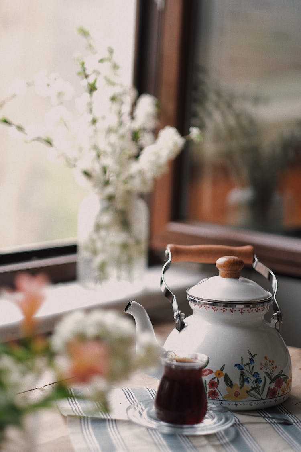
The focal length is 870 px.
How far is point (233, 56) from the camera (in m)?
1.72
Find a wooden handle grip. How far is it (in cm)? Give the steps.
Position in the image: (209, 252)
Endpoints: (170, 252), (253, 252)
Size in pixels = 253 − 170 = 83 px
True size ≈ 11.6 cm
Distance from the camera = focal length × true size / size in pixels = 870 × 11.6 / 83 = 121.6 cm
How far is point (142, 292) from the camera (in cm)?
161.2
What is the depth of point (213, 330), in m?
1.07
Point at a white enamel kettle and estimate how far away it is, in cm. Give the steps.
Position in the image: (229, 328)
Endpoints: (187, 247), (268, 405)
Size in pixels = √((268 − 187)² + (405 − 247)²) = 178 px
True size ≈ 22.1 cm
Distance from the camera = focal length × true size / size in pixels = 870 × 22.1 / 178 = 108.0 cm
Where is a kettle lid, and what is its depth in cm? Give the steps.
Position in the image: (228, 285)
Endpoints: (187, 289), (271, 293)
Size in pixels = √((271 − 187)² + (293 − 289)²) = 84 px
True size ≈ 10.5 cm
Distance from the camera = focal length × true size / size in pixels = 870 × 10.5 / 84 = 108.8 cm
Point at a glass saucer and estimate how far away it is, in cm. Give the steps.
Position in the image: (165, 427)
Endpoints: (128, 416), (231, 425)
Size in pixels = √((231 − 128)² + (425 − 416)²) = 103 px
True size ≈ 12.1 cm
Distance from the camera = focal length × true size / size in pixels = 870 × 12.1 / 103 = 102.2 cm
